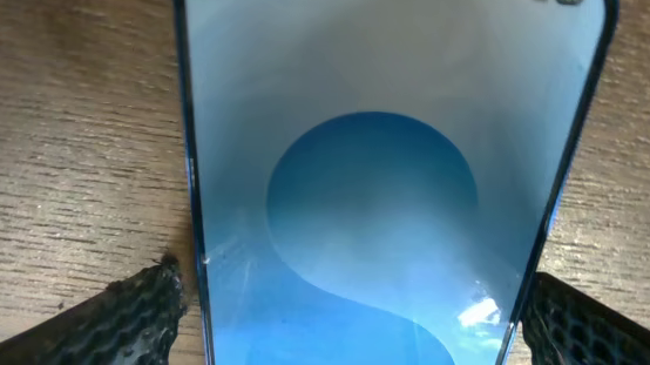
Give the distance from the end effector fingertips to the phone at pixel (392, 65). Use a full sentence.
The phone at pixel (392, 65) sits 5.6 cm from the gripper's fingertips.
